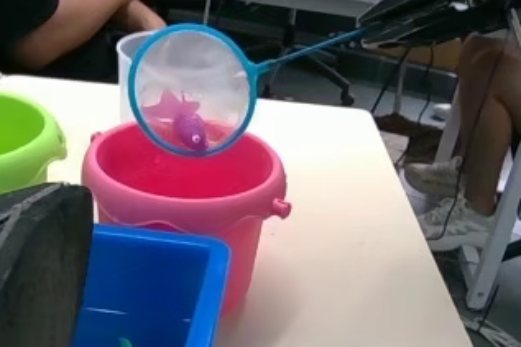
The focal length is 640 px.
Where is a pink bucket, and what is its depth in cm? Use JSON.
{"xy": [247, 196], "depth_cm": 32.3}
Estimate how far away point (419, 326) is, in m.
0.399
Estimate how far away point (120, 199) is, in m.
0.317
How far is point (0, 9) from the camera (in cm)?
85.6
